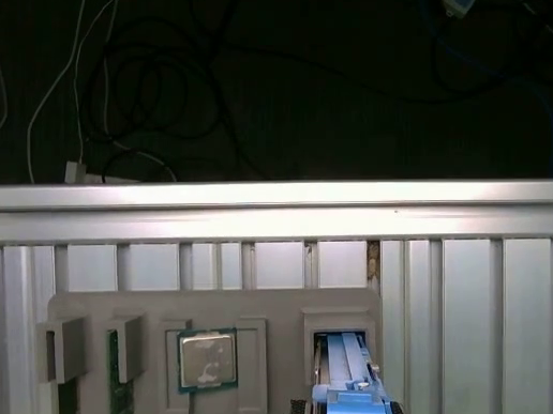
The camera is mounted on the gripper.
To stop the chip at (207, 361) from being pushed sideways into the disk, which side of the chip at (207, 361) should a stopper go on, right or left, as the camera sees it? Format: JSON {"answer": "right"}
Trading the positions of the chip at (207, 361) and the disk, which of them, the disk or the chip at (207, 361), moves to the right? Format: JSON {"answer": "the chip"}
